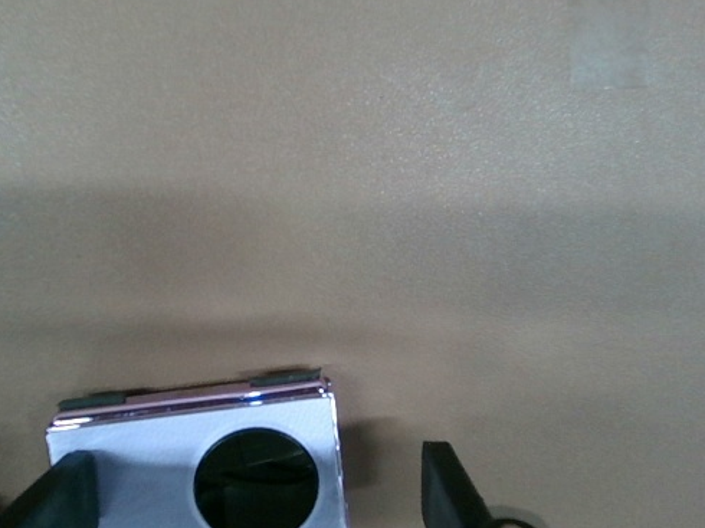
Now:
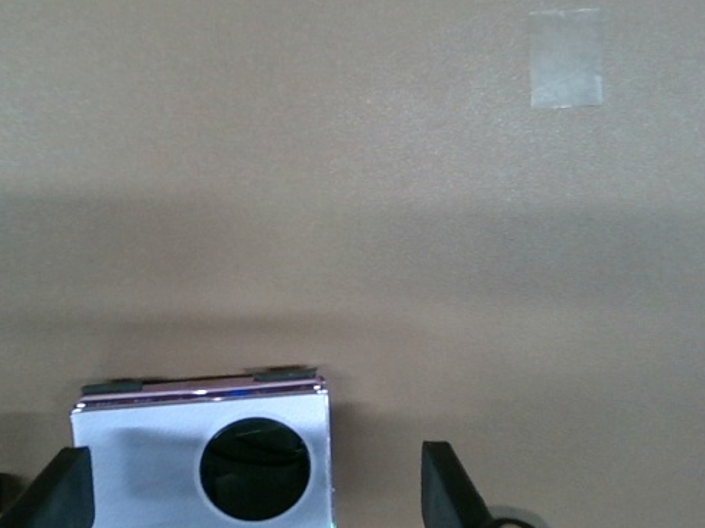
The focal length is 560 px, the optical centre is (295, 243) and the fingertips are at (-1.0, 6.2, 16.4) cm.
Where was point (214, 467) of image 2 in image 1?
[210, 486]
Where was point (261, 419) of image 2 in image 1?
[260, 429]
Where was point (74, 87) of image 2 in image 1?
[61, 60]
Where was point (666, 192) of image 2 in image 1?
out of view
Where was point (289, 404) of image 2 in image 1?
[291, 411]
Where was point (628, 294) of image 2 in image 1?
[674, 297]
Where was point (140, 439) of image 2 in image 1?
[125, 457]
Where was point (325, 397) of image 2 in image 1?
[332, 401]
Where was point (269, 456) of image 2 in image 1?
[272, 473]
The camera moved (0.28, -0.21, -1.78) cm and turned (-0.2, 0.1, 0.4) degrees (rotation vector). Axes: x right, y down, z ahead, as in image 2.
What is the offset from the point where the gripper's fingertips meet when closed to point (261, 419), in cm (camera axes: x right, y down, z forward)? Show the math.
Same point in image 1: (260, 429)
Lens distortion: small
Corrected for the turn = (260, 429) rotated by (0.2, -0.1, -0.4) degrees = (260, 427)
Shift in y = 427 - 419 = 8 px, too small to triangulate
Depth ~ 16.2 cm
Right of the camera = (x - centre x) * depth / focal length = (261 - 295) * 16.2 / 560 = -1.0 cm
Down from the camera = (y - centre y) * depth / focal length = (419 - 243) * 16.2 / 560 = 5.1 cm
Offset = (right, down, depth) - fingertips = (-1.0, 5.1, 16.2) - (-1.0, 6.2, 16.4) = (0.0, -1.1, -0.2) cm
If I closed now, would that point be between the fingertips? maybe
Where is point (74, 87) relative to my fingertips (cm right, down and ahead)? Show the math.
Same point in image 1: (61, 60)
Lens distortion: small
Corrected for the turn = (61, 60) rotated by (0.2, -0.1, -0.4) degrees = (58, 59)
Shift in y = 59 - 87 = -28 px
Pixels from centre = 59 - 243 = -184 px
Depth = (focal length * move down - pixels from centre * move ahead) / shift = (560 * (-0.21) - (-184) * (-1.78)) / (-28) = (-117.6 - 327.52) / (-28) = -445.12 / (-28) = 15.9 cm
Right of the camera = (x - centre x) * depth / focal length = (74 - 295) * 15.9 / 560 = -6.3 cm
Down from the camera = (y - centre y) * depth / focal length = (87 - 243) * 15.9 / 560 = -4.4 cm
Offset = (right, down, depth) - fingertips = (-6.3, -4.4, 15.9) - (-1.0, 6.2, 16.4) = (-5.3, -10.6, -0.5) cm
If I closed now, would that point be between the fingertips? no
